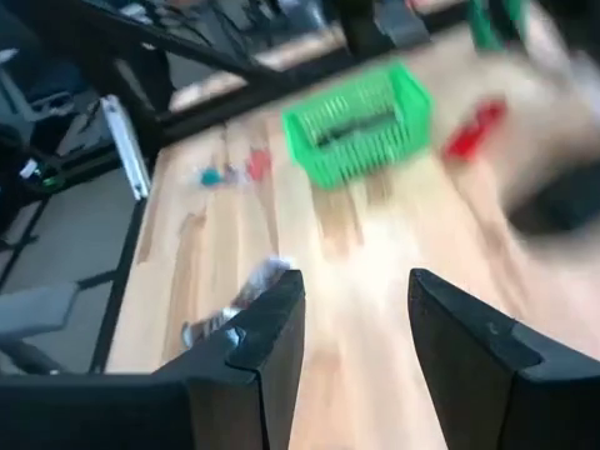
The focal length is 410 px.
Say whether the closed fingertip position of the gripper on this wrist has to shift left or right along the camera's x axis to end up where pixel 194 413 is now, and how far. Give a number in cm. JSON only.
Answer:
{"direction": "left", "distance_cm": 2.7}

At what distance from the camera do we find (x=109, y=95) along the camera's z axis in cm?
58.4

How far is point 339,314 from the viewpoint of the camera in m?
0.340

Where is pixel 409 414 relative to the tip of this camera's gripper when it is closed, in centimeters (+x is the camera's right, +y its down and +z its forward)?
(5.6, 11.0, 16.0)

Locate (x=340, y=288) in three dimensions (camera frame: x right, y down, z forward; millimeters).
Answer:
(36, 55, 356)

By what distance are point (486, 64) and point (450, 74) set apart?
4.4cm

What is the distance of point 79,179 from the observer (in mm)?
693

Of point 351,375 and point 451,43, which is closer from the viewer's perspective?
point 351,375

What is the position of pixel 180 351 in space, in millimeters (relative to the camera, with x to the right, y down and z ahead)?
(-108, 116, 380)

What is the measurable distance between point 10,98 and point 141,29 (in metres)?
2.318

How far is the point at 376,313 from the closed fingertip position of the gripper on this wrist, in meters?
0.230

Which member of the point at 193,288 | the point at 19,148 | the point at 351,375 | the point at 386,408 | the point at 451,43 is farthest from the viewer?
the point at 19,148

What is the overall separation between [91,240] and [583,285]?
2.244m

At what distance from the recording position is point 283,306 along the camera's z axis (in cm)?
8.1

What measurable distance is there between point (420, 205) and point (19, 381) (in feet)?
1.225

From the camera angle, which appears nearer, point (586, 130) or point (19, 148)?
point (586, 130)

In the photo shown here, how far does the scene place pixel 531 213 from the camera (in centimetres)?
15.5

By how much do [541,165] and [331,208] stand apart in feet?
0.667

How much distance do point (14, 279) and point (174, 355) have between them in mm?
2265

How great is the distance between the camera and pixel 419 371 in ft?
0.931

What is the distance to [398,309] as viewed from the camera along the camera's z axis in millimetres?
322

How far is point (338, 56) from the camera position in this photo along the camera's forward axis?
0.601 m

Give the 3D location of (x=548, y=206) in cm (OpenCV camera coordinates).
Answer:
(9.2, -0.7, 14.4)

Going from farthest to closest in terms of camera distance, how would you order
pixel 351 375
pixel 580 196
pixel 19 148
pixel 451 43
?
pixel 19 148, pixel 451 43, pixel 351 375, pixel 580 196

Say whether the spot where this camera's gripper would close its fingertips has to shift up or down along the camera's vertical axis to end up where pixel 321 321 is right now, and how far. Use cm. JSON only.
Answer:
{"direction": "down", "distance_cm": 6.4}

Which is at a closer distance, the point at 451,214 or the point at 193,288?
the point at 451,214

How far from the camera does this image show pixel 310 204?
0.443 meters
